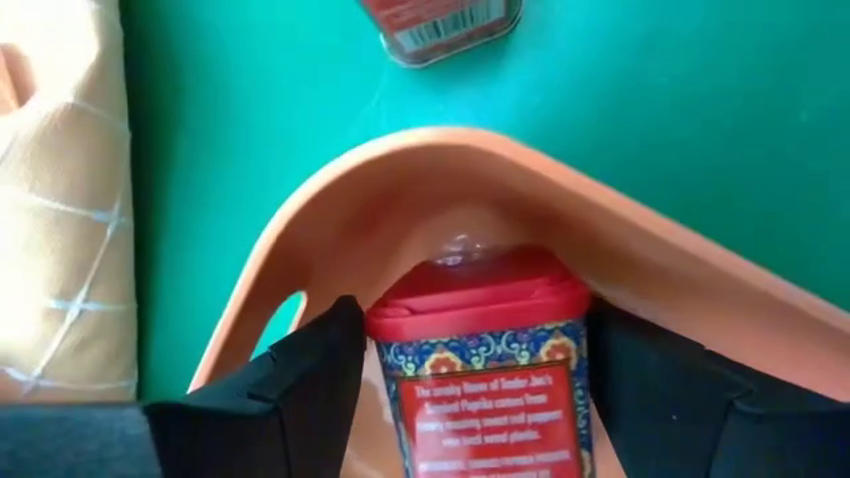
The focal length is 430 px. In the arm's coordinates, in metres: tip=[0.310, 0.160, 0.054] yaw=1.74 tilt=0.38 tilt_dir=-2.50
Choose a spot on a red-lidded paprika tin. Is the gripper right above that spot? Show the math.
Red-lidded paprika tin: at (480, 379)
Spot straight below the gripper: (468, 318)
Offset right in the image: about 0.005 m
Offset up in the image: about -0.007 m
Image right, in the arm's axes = (cos(yaw), sin(yaw)) = (cos(1.74), sin(1.74)) = (-0.168, 0.986)
Image up, in the arm's axes = (-sin(yaw), cos(yaw)) = (-0.986, -0.168)
Move = offset right * image right + offset up * image up = 0.005 * (-0.168, 0.986) + (-0.007) * (-0.986, -0.168) = (0.006, 0.006) m
Goal = tip + move = (0.310, 0.160) + (0.006, 0.006) = (0.316, 0.166) m
Length of the move = sqrt(0.006^2 + 0.006^2) = 0.008 m
Lined up (within 0.02 m)? 0.008 < 0.02, so yes
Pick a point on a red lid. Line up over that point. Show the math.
Red lid: at (478, 303)
Spot straight below the gripper: (468, 318)
Offset right in the image: about 0.004 m
Offset up in the image: about 0.007 m
Image right, in the arm's axes = (cos(yaw), sin(yaw)) = (cos(1.74), sin(1.74)) = (-0.168, 0.986)
Image up, in the arm's axes = (-sin(yaw), cos(yaw)) = (-0.986, -0.168)
Move = offset right * image right + offset up * image up = 0.004 * (-0.168, 0.986) + 0.007 * (-0.986, -0.168) = (-0.008, 0.003) m
Goal = tip + move = (0.310, 0.160) + (-0.008, 0.003) = (0.302, 0.163) m
Length of the move = sqrt((-0.008)^2 + 0.003^2) = 0.009 m
Lined up already (within 0.02 m)? 0.009 < 0.02, so yes
